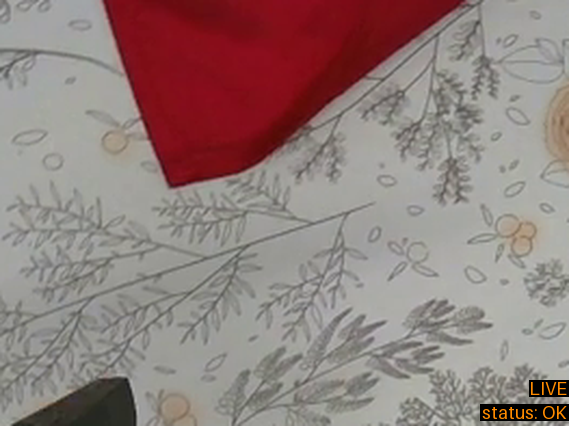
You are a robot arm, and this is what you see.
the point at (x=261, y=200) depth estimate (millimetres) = 314
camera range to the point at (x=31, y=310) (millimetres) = 308
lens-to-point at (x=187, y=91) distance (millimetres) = 312
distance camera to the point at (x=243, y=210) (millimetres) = 314
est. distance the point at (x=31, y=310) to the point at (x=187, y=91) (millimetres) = 95
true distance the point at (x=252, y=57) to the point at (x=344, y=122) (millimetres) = 40
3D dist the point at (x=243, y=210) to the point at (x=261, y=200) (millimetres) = 7
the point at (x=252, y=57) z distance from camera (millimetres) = 313
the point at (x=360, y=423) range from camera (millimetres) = 316
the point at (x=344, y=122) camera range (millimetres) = 317
